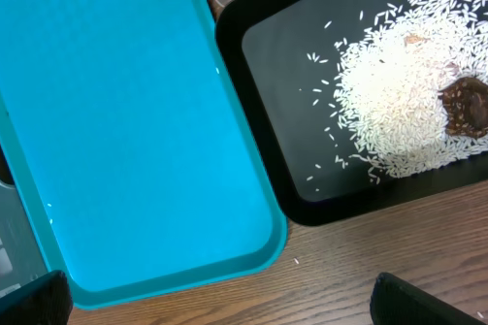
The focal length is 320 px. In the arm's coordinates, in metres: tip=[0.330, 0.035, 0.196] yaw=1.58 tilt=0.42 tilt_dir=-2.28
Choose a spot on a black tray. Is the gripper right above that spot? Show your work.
Black tray: at (264, 47)
Spot straight below the gripper: (292, 179)
Offset right in the image ≈ -0.028 m
Offset up in the image ≈ 0.116 m
Image right, in the arm's axes = (cos(yaw), sin(yaw)) = (cos(1.58), sin(1.58)) = (-0.009, 1.000)
Image up, in the arm's axes = (-sin(yaw), cos(yaw)) = (-1.000, -0.009)
Move = offset right · image right + offset up · image up = -0.028 · (-0.009, 1.000) + 0.116 · (-1.000, -0.009) = (-0.116, -0.029) m
New position = tip + move = (0.330, 0.035) + (-0.116, -0.029) = (0.214, 0.006) m
Length of the move = √((-0.116)² + (-0.029)²) = 0.120 m
Lined up (within 0.02 m)? 0.120 ≥ 0.02, so no
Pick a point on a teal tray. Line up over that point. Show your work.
Teal tray: at (158, 221)
Spot straight below the gripper: (292, 179)
Offset right in the image ≈ -0.139 m
Offset up in the image ≈ -0.055 m
Image right, in the arm's axes = (cos(yaw), sin(yaw)) = (cos(1.58), sin(1.58)) = (-0.009, 1.000)
Image up, in the arm's axes = (-sin(yaw), cos(yaw)) = (-1.000, -0.009)
Move = offset right · image right + offset up · image up = -0.139 · (-0.009, 1.000) + (-0.055) · (-1.000, -0.009) = (0.056, -0.139) m
New position = tip + move = (0.330, 0.035) + (0.056, -0.139) = (0.386, -0.104) m
Length of the move = √(0.056² + (-0.139)²) = 0.150 m
Lined up to begin with (within 0.02 m)? 0.150 ≥ 0.02, so no
